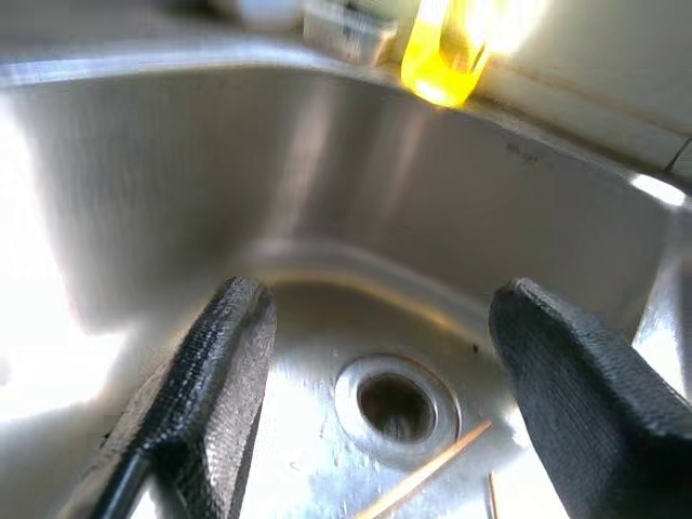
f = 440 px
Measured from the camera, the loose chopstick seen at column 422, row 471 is 32.2 cm away.
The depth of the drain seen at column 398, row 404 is 36.5 cm.
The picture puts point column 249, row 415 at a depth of 7.8 cm.
